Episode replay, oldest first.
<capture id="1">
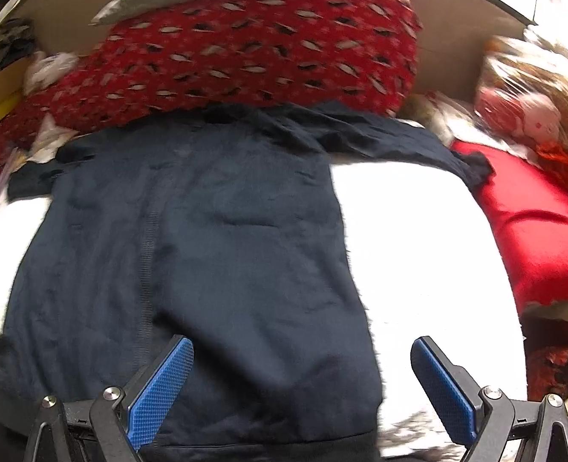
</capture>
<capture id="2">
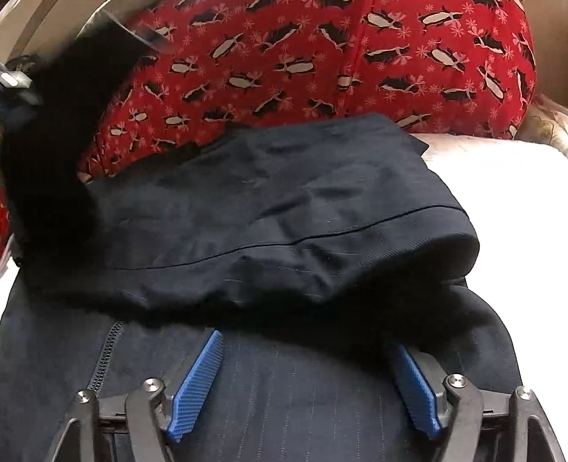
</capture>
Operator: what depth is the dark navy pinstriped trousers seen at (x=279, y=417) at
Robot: 81 mm.
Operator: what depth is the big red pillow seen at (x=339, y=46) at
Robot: 271 mm.
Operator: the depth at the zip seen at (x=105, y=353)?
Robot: 116 mm.
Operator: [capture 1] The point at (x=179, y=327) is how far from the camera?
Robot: 185 mm.
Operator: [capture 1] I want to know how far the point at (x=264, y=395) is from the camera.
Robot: 142 mm.
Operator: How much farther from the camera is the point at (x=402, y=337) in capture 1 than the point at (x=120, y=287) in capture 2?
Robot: 49 mm.
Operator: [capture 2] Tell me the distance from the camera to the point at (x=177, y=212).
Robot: 188 mm.
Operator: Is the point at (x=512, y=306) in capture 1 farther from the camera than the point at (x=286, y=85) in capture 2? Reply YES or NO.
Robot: NO.
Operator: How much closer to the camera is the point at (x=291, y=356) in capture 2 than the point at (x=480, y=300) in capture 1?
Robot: 111 mm.
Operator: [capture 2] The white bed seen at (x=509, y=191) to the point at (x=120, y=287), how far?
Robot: 294 mm.
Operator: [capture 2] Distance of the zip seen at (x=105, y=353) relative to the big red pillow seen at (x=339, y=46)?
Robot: 386 mm.
